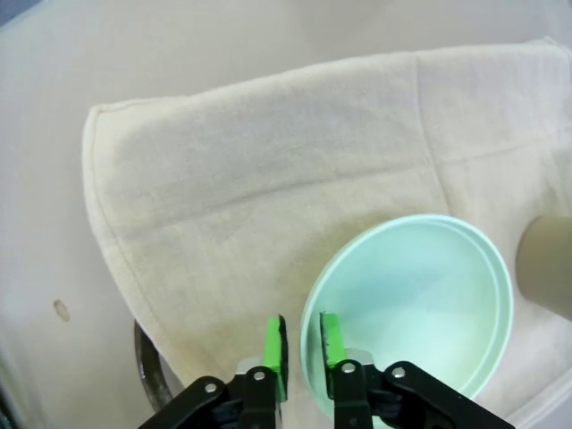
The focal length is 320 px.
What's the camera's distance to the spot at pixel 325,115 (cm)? Approximately 16.9 centimeters
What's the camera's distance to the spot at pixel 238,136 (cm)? Approximately 16.3 centimeters
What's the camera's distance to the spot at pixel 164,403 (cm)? Approximately 14.3 centimeters
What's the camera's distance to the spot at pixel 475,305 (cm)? Approximately 14.8 centimeters
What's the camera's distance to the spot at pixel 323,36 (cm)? Approximately 18.9 centimeters
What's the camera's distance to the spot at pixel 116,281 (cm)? Approximately 14.5 centimeters
